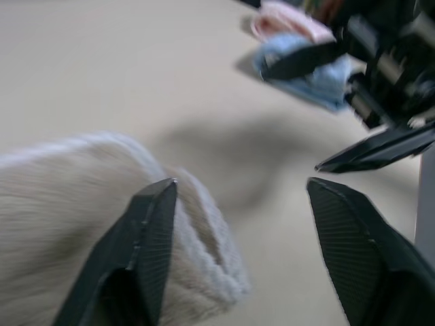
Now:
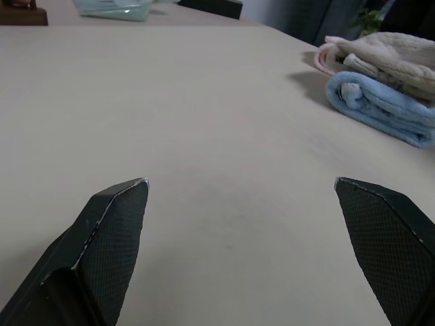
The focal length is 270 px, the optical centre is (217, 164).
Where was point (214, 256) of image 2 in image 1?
hidden
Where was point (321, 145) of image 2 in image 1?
[241, 119]
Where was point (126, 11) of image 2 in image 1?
out of view
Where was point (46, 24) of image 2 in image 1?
out of view
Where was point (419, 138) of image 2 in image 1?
[336, 106]
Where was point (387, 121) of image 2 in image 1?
[307, 89]
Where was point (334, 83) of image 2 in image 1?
[258, 54]
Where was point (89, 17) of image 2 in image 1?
out of view
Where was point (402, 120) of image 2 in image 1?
[319, 88]
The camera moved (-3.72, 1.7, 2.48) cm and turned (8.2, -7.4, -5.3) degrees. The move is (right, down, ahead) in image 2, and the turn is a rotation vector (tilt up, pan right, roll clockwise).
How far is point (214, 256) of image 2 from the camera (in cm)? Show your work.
Same point in image 1: hidden, so can't triangulate
Depth ~ 13.6 cm
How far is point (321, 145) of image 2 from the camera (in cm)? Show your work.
Same point in image 1: (241, 119)
Lens distortion: small
With the camera's turn undone = (241, 119) rotated by (-8.2, 7.4, 5.3) degrees = (279, 162)
Shift in x = 279 - 321 = -42 px
Pixels from centre = 279 - 217 = 62 px
Depth = (focal length * move right - pixels from centre * move ahead) / shift = (270 * (-3.72) - 62 * 2.48) / (-42) = (-1004.4 - 153.76) / (-42) = -1158.16 / (-42) = 27.6 cm
